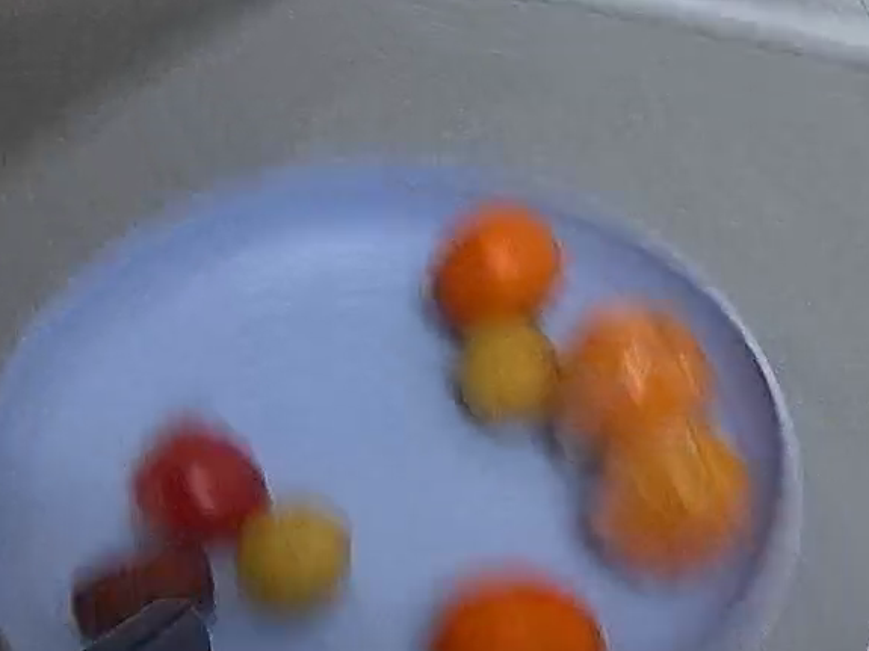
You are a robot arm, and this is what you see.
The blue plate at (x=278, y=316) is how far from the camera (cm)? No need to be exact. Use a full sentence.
The blue plate at (x=278, y=316) has a depth from the camera of 31 cm.
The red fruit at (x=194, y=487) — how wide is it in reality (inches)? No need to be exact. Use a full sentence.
The width across the red fruit at (x=194, y=487) works out to 1 in.
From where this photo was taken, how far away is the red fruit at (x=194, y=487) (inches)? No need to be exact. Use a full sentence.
Relative to the camera, the red fruit at (x=194, y=487) sits at a depth of 10 in.
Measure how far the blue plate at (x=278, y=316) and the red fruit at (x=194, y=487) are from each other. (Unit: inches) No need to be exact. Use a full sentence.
The Euclidean distance from the blue plate at (x=278, y=316) to the red fruit at (x=194, y=487) measures 3 in.
